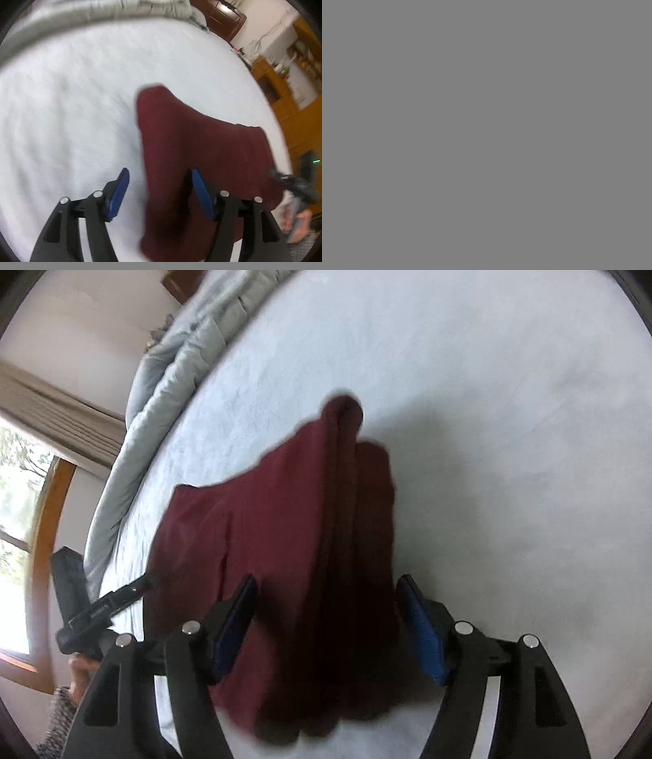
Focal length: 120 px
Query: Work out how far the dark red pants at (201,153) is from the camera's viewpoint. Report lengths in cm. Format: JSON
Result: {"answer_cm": 15.5}
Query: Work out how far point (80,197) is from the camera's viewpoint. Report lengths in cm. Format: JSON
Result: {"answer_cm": 11.0}
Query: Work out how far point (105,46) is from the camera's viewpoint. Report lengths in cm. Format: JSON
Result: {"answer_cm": 23.7}
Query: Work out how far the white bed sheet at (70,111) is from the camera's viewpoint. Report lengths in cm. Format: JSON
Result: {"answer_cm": 14.7}
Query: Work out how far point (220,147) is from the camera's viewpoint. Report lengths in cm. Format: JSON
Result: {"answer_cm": 17.1}
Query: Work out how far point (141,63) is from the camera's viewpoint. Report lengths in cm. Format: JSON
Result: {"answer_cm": 25.7}
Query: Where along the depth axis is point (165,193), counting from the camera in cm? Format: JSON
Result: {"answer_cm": 11.7}
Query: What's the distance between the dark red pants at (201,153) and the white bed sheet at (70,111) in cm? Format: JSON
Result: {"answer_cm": 19.8}
